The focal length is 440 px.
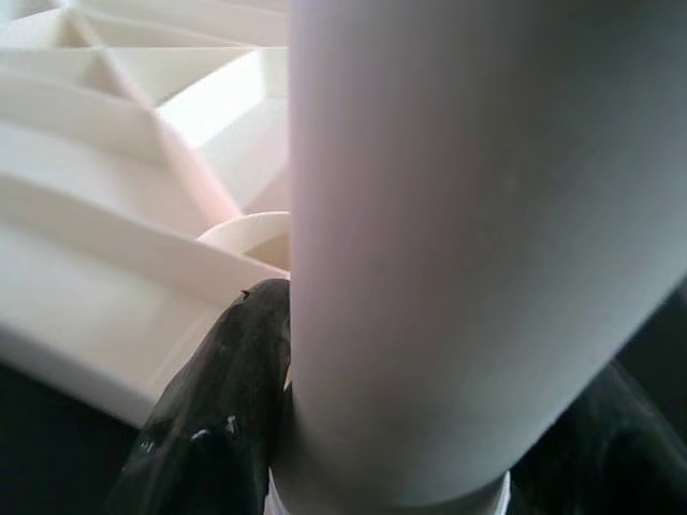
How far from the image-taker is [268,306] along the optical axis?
0.243ft

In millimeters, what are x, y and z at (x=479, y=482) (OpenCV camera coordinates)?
(19, 32, 60)

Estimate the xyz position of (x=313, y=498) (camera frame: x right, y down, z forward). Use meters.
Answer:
(-0.004, 0.037, 0.065)

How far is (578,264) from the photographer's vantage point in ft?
0.158

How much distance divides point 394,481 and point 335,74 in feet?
0.168

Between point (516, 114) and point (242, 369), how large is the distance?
4.9cm

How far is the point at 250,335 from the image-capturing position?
0.225ft

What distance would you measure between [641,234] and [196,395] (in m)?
0.058

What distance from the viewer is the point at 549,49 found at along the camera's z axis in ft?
0.125

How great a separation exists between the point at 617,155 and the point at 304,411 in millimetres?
49

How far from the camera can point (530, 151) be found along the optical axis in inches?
1.64

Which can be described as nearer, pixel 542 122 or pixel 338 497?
pixel 542 122

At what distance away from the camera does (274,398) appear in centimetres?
6.6

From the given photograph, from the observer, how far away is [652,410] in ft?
0.193

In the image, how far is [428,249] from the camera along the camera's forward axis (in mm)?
49

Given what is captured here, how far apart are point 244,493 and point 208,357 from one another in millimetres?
19

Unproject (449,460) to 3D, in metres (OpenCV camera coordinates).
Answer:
(0.014, 0.027, 0.055)

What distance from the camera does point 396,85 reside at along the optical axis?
43 mm

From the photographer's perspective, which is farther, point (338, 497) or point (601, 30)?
point (338, 497)

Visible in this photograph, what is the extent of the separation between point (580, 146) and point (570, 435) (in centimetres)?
4.0
